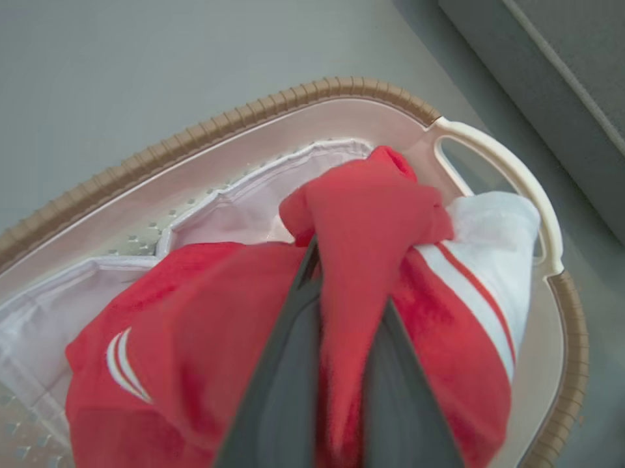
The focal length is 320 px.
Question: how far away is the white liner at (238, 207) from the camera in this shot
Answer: approx. 21.8 centimeters

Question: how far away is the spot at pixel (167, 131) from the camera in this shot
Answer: approx. 31.3 centimeters

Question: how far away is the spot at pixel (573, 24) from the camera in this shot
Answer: approx. 25.4 centimeters

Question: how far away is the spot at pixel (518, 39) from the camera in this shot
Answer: approx. 29.9 centimeters

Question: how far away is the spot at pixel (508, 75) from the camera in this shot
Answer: approx. 33.1 centimeters

